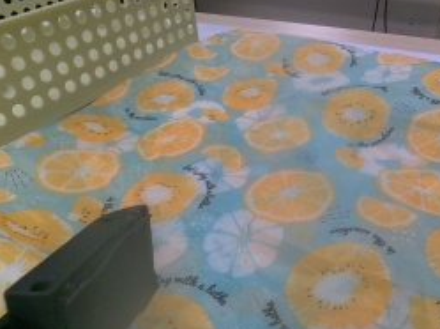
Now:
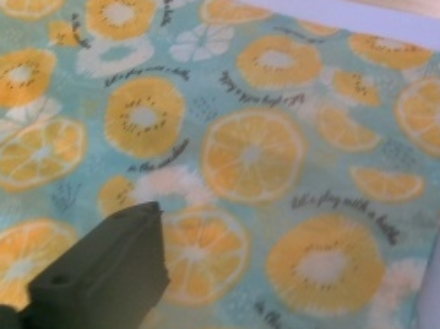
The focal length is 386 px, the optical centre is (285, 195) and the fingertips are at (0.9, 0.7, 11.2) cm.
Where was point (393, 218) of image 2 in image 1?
out of view
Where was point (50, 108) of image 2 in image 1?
[277, 111]
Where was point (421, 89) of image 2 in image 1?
out of view
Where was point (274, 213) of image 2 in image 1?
out of view
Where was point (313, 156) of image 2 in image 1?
out of view
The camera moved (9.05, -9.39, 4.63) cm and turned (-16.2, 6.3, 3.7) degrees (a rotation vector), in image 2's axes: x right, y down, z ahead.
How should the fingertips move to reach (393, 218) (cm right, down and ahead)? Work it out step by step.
In image 1: out of view, so can't triangulate
Depth by eye ≈ 17.0 cm
Right of the camera = (x − centre x) × depth / focal length = (393 − 285) × 17.0 / 386 = 4.8 cm
Down from the camera = (y − centre y) × depth / focal length = (218 − 195) × 17.0 / 386 = 1.0 cm
Offset = (right, down, depth) − fingertips = (4.8, 1.0, 17.0) − (0.9, 0.7, 11.2) = (3.9, 0.3, 5.8) cm
Would closing now pinch that exact spot? no
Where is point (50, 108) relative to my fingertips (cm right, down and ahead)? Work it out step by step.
In image 1: (277, 111)
Lens distortion: small
Corrected for the turn = (277, 111) rotated by (16.2, -6.3, -3.7) degrees = (221, -14)
Disparity in x = 221 − 50 = 171 px
Pixels from centre = 221 − 285 = -64 px
Depth = (focal length × move right − pixels from centre × move ahead) / disparity = (386 × 9.05 − (-64) × 4.63) / 171 = (3493.3 − (-296.32)) / 171 = 3789.62 / 171 = 22.2 cm
Right of the camera ≈ -13.7 cm
Down from the camera ≈ -5.1 cm
Offset = (right, down, depth) − fingertips = (-13.7, -5.1, 22.2) − (0.9, 0.7, 11.2) = (-14.6, -5.8, 11.0) cm
Would closing now pinch that exact spot? no
